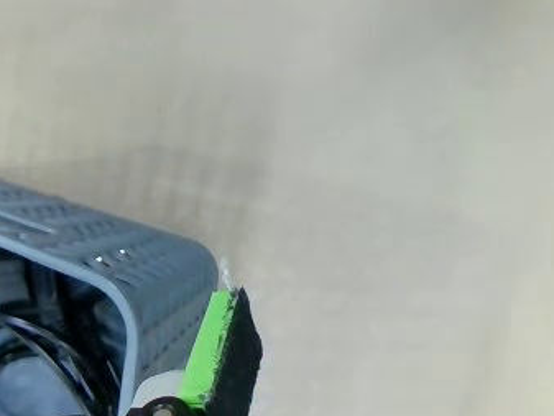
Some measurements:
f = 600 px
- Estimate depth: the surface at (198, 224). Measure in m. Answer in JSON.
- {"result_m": 0.337}
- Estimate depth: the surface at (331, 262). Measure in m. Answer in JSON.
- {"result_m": 0.323}
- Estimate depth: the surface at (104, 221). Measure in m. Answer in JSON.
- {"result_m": 0.323}
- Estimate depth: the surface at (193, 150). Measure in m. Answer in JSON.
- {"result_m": 0.332}
